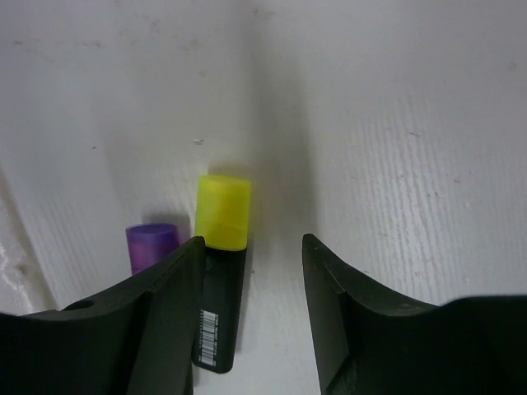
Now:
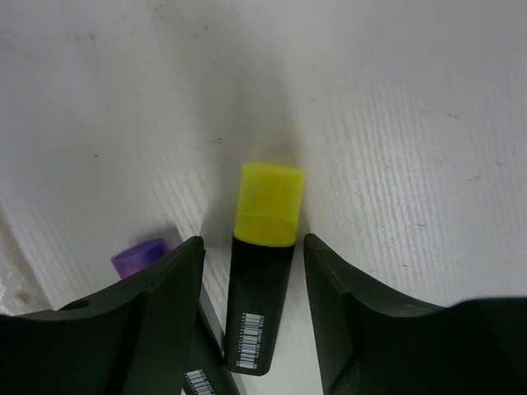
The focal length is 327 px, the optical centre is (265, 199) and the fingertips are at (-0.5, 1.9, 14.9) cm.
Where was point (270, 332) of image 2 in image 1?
[230, 331]
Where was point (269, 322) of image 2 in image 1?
[228, 321]
